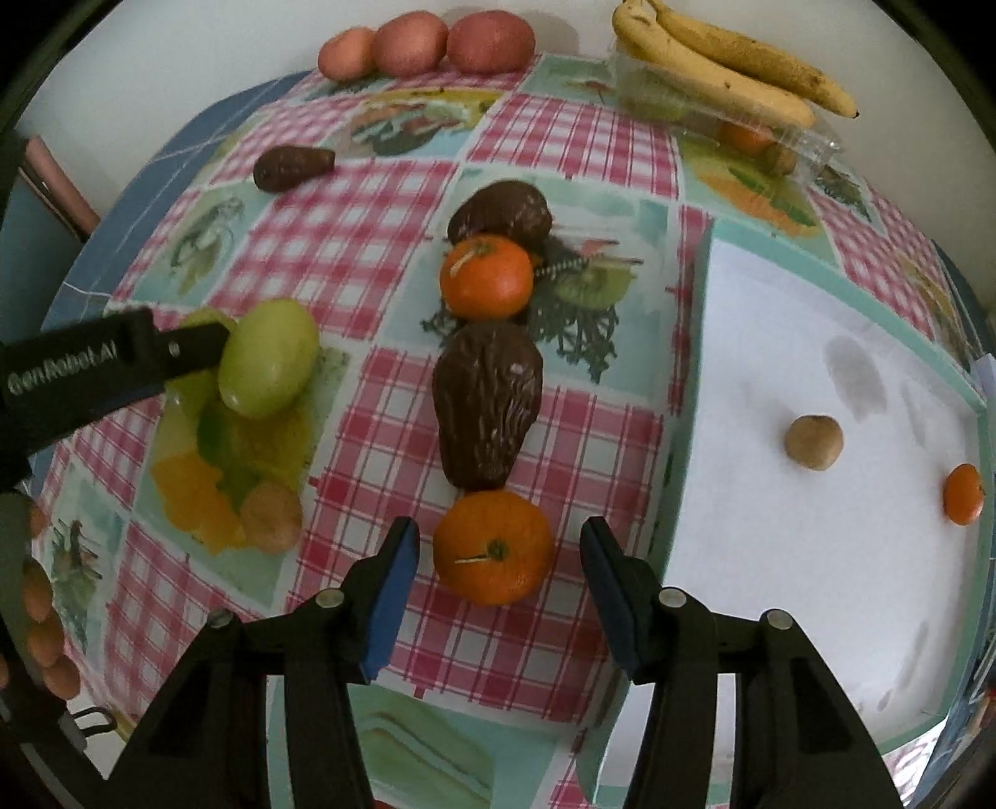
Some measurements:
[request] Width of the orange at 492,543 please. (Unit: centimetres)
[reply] 4 centimeters
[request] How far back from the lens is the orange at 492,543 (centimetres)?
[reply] 10 centimeters
